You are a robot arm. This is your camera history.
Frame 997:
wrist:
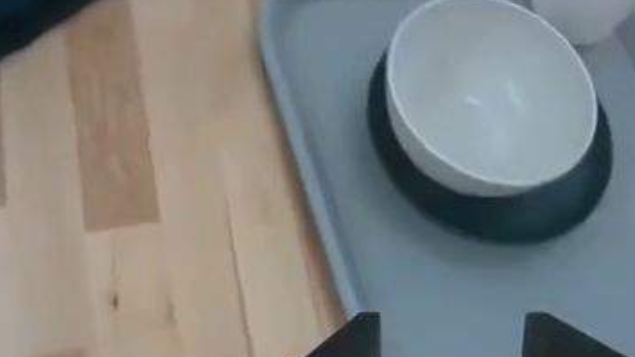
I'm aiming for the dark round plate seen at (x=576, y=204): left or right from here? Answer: Right.
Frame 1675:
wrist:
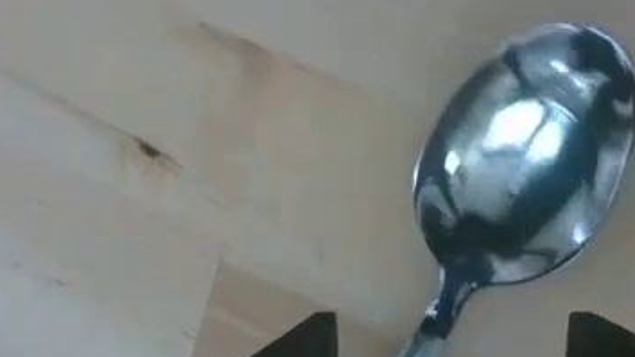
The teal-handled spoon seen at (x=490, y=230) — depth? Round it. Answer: ~12 cm.
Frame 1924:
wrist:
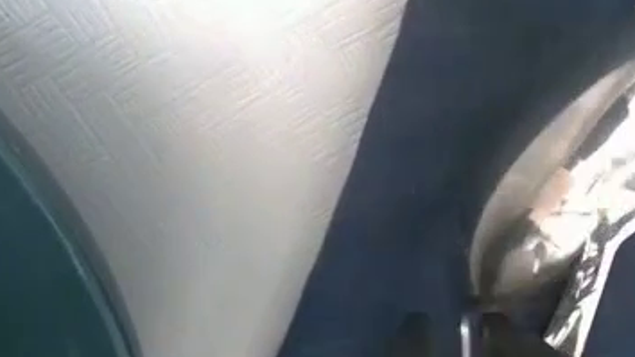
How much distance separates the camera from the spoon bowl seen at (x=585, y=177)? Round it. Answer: ~11 cm.
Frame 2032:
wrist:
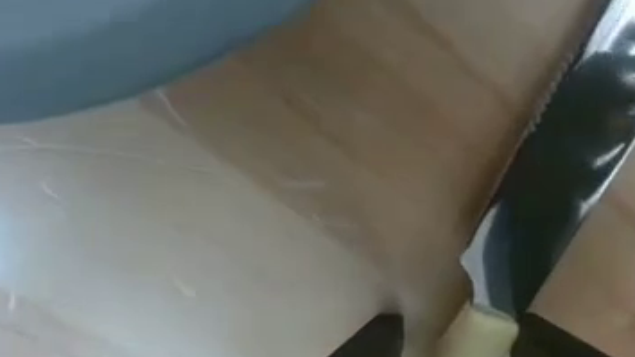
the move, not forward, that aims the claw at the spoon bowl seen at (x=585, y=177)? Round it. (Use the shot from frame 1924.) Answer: 2 cm to the right, 3 cm up.
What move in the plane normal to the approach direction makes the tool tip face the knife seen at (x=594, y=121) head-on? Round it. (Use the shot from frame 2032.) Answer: 2 cm to the right, 4 cm up.
